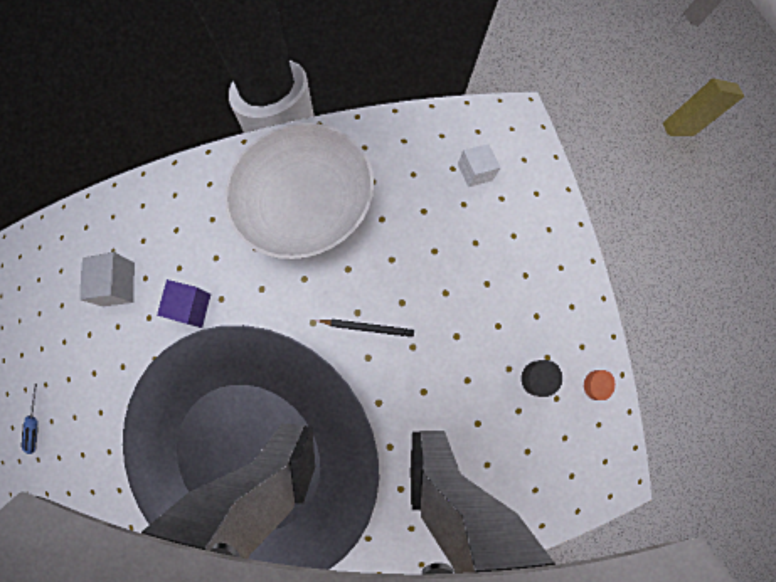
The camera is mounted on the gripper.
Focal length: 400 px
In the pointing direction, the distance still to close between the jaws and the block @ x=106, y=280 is 19.9 cm.
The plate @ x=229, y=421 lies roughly 26.9 cm from the fingertips.
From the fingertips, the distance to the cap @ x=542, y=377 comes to 26.9 cm.
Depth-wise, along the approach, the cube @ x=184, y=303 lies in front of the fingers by 20.6 cm.
